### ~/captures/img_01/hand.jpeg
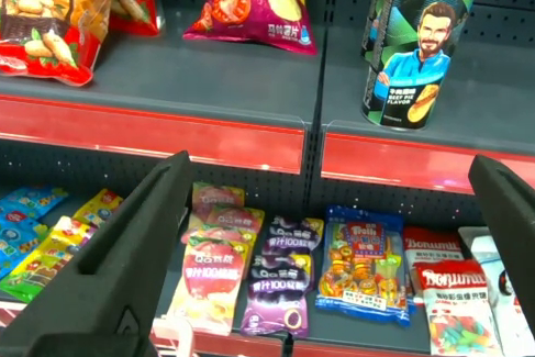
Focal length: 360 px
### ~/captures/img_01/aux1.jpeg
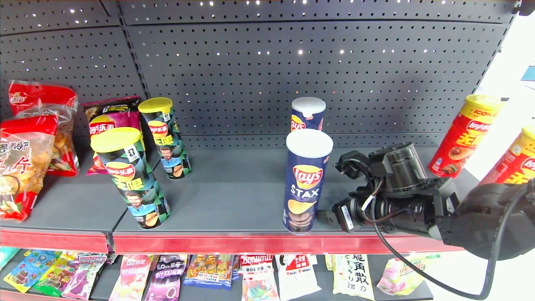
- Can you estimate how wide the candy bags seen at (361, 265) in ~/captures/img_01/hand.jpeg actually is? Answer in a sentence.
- I'd estimate 15.7cm.
